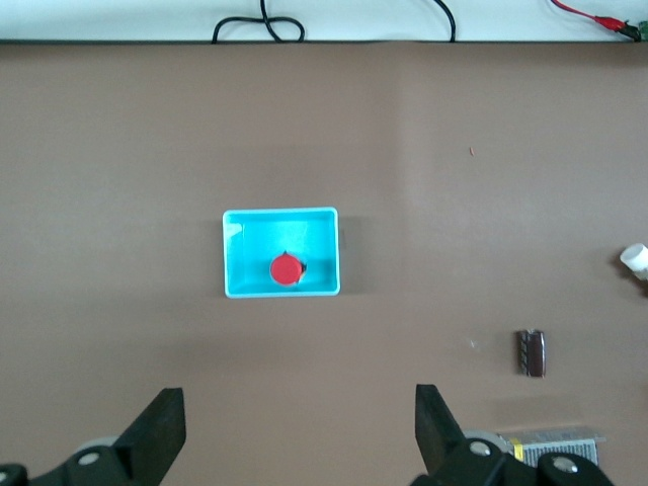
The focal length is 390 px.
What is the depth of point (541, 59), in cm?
55.9
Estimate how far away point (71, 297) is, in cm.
56.4
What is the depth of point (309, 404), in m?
0.562
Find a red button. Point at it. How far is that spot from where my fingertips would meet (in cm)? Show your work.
Where the fingertips would meet: pixel (302, 395), depth ≈ 16.4 cm
Red button: pixel (287, 268), depth ≈ 48.3 cm
Forward = object depth - fingertip depth = 48.3 - 16.4 = 31.9 cm
Right of the fingertips ≈ -3.9 cm
Down from the fingertips ≈ -3.6 cm
Straight-line distance = √(forward² + right² + down²) = √(31.9² + (-3.9)² + (-3.6)²) = 32.3 cm
